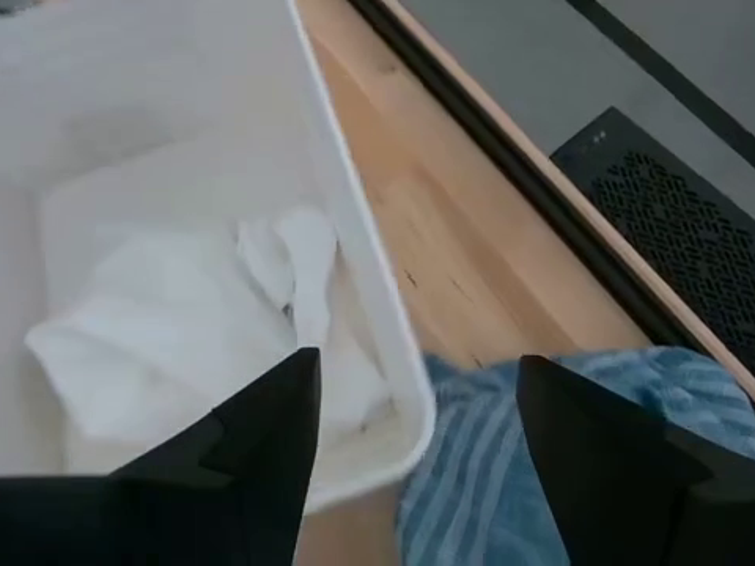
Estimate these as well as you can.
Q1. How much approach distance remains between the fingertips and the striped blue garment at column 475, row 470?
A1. 15.6 cm

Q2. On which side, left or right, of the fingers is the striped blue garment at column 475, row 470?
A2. Right

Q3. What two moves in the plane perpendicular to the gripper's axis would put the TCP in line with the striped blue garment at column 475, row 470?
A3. 5.1 cm to the right, 15.8 cm down

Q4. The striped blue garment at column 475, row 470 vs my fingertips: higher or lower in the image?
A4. Lower

